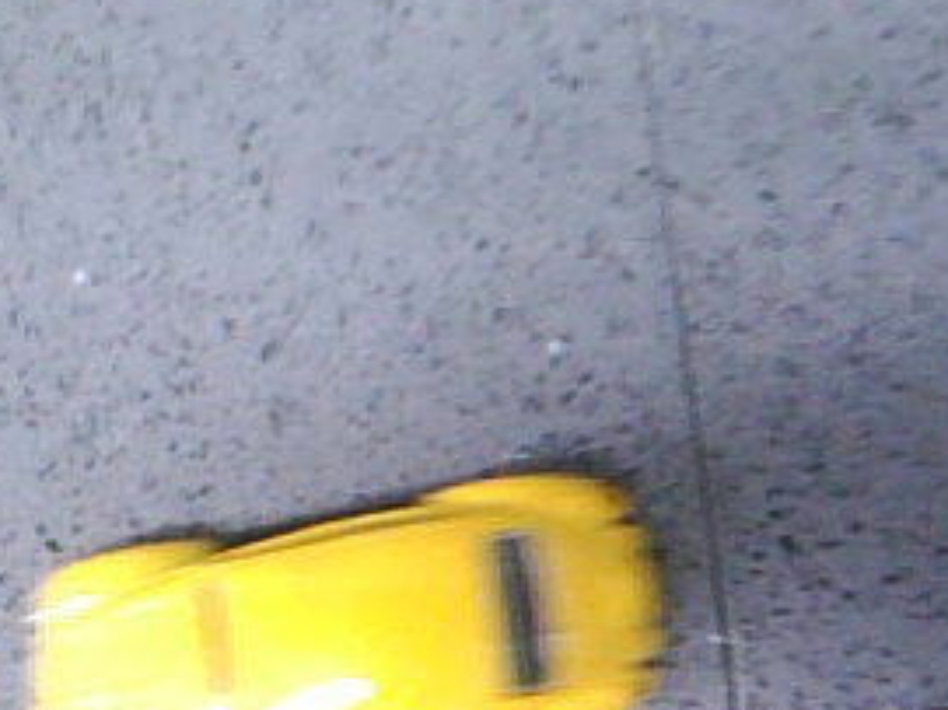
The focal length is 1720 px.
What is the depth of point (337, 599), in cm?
27.7
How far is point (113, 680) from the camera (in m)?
0.285
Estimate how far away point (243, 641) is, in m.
0.278
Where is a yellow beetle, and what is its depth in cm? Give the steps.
Pixel: (477, 620)
Endpoints: (37, 709), (655, 586)
Size in the image = √((655 − 37)² + (709 − 586)²) = 630 px
Actual size ≈ 10.6 cm
Distance = focal length × actual size / size in the image = 1720 × 10.6 / 630 = 28.9 cm
